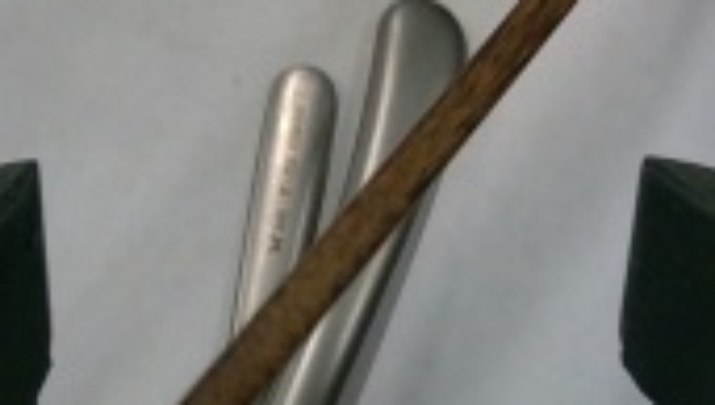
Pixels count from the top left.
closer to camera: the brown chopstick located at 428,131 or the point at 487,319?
brown chopstick located at 428,131

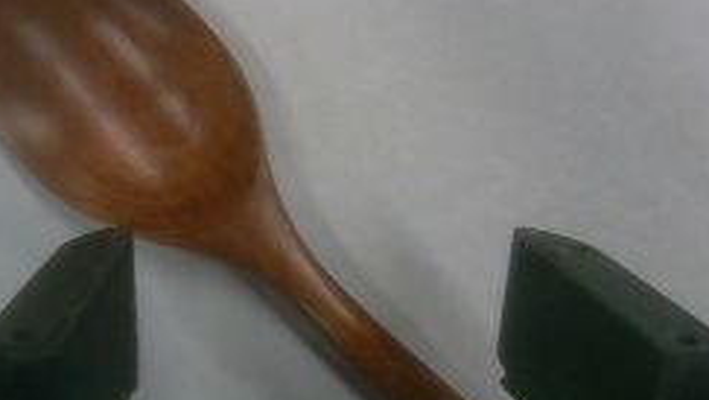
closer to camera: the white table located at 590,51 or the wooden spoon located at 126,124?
wooden spoon

